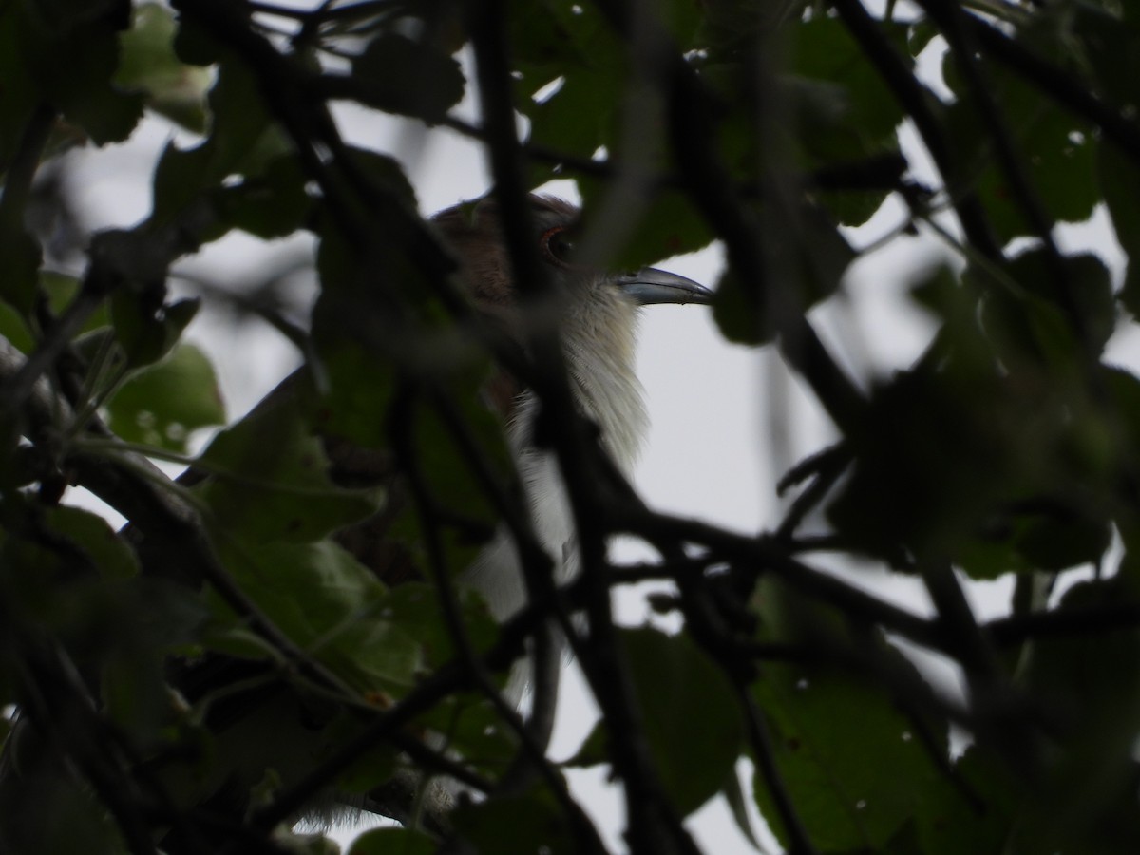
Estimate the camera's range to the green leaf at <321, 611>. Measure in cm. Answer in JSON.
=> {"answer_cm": 49.7}
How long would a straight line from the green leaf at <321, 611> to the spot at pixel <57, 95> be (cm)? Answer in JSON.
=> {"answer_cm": 13.6}
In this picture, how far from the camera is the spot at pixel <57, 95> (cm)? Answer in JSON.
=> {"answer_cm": 48.0}
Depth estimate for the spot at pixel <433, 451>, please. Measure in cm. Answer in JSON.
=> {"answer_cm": 46.0}
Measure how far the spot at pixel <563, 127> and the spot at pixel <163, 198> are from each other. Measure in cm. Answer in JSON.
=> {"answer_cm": 10.2}
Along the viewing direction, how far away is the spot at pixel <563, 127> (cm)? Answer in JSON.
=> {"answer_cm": 51.4}
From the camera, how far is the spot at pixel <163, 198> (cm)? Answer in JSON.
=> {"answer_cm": 47.7}
